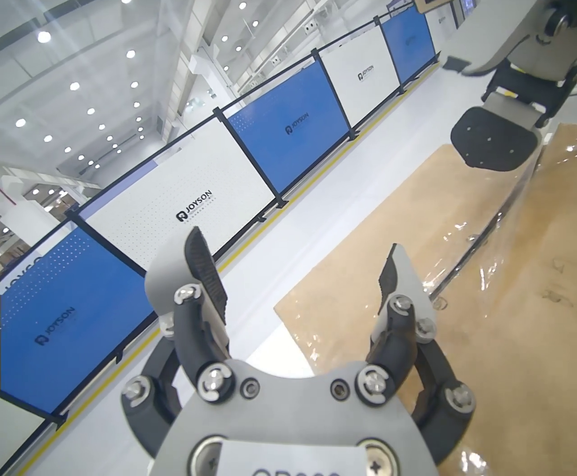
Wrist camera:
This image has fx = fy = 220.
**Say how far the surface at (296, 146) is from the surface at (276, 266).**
It comes to 148 cm.

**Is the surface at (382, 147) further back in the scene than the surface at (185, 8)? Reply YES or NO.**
NO.

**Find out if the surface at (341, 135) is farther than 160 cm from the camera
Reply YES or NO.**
YES.

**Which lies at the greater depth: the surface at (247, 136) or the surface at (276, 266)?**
Looks like the surface at (247, 136).

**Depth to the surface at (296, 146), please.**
Roughly 243 cm.

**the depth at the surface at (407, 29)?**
It's roughly 292 cm from the lens.

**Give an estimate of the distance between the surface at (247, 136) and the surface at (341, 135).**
That's roughly 127 cm.

